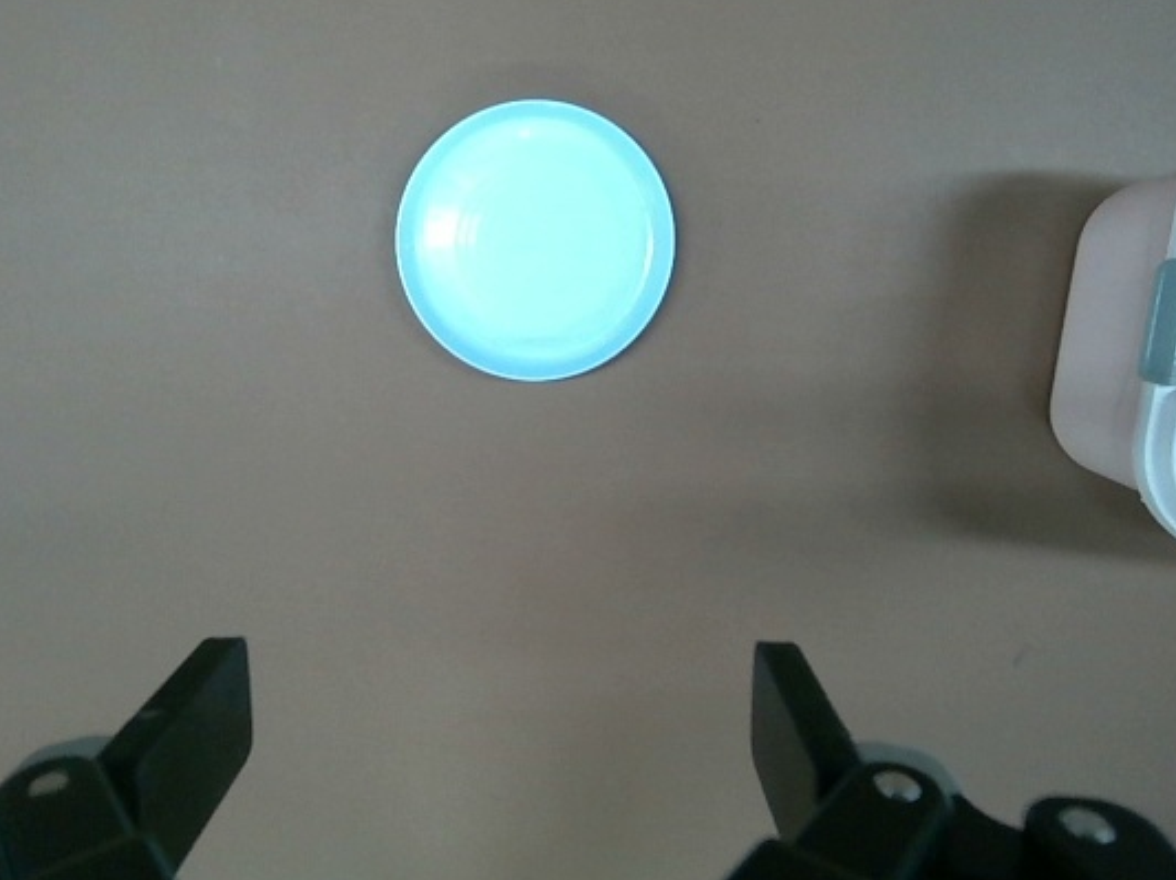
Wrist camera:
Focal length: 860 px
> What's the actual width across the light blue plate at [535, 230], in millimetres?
185 mm
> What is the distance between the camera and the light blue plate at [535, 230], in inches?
22.9 in
